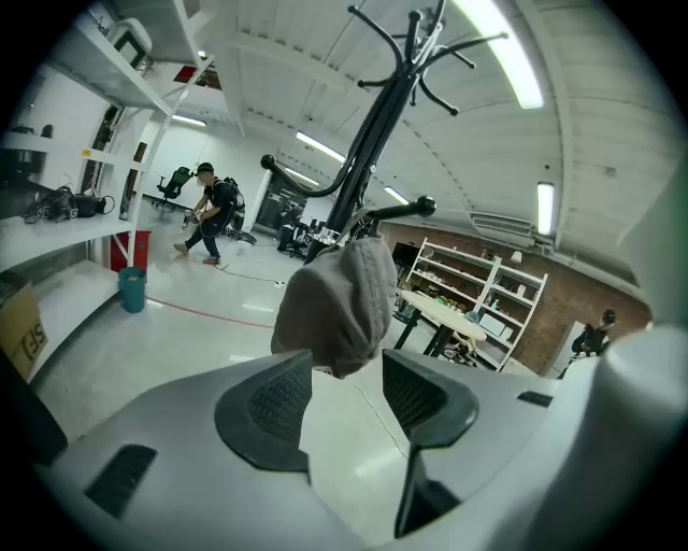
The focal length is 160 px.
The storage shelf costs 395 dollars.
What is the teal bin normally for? Holding trash
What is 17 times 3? It's 51
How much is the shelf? The shelf costs 395 dollars.
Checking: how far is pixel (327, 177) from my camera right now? Approximately 15.1 feet.
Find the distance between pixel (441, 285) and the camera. Depth: 11.3 feet.
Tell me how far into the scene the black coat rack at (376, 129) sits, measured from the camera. It's 0.6 feet away.
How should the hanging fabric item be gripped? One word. Gently
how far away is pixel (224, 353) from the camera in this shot About 2.9 feet from the camera.
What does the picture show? A gripper is near a greyish-brown cap hanging on a black coat rack, in a bright workshop with shelves and people in the background.
